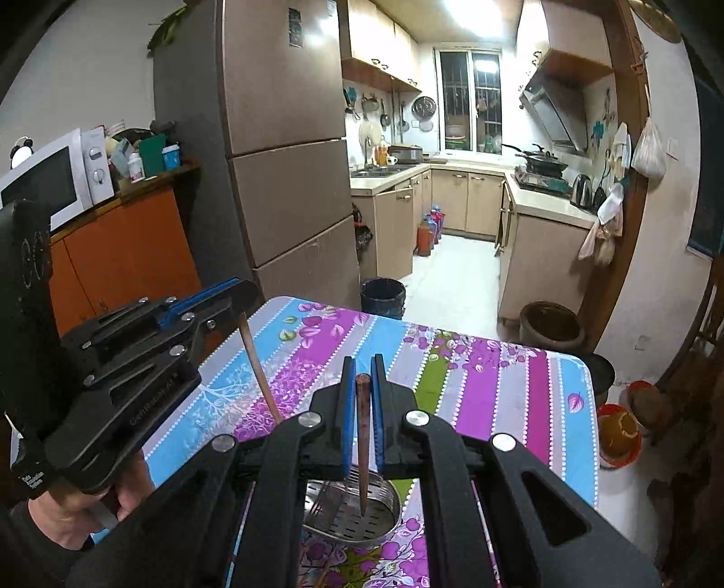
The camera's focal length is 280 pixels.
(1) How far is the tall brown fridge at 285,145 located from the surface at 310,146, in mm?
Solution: 115 millimetres.
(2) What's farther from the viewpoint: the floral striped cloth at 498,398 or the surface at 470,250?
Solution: The surface at 470,250.
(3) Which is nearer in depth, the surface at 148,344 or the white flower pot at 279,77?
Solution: The camera can't see the white flower pot from here.
